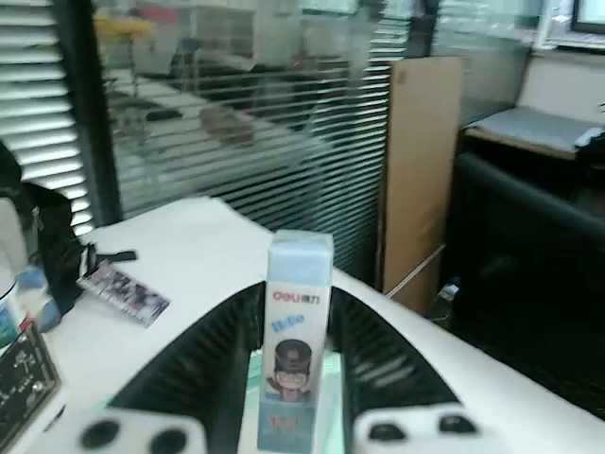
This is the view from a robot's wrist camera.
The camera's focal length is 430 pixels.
I'd like the distance from the camera to the spot at column 396, row 165. Measure in centimetres. Answer in a sentence. It's about 121.4 cm away.
I'd like the distance from the camera to the spot at column 276, row 107. Measure in centimetres. Answer in a sentence. It's about 94.3 cm away.
I'd like the distance from the camera to the spot at column 150, row 427. Measure in centimetres. Answer in a sentence. It's about 7.0 cm away.
I'd like the distance from the camera to the spot at column 556, row 25. Measure in centimetres. Answer in a sentence. It's about 170.4 cm away.
I'd like the distance from the camera to the spot at column 521, row 322. Measure in centimetres. Answer in a sentence. It's about 62.2 cm away.
I'd like the distance from the camera to the spot at column 95, row 166. Measure in centimetres. Answer in a sentence. It's about 67.6 cm away.
Please determine how far apart the spot at column 276, row 107 and the spot at column 396, row 165 are. Measure in centimetres. Tell me briefly. Straight line: 42.9 cm.
What's the distance from my viewpoint to the spot at column 291, row 418 (centimetres)? Tell me briefly. Estimated at 13.5 cm.
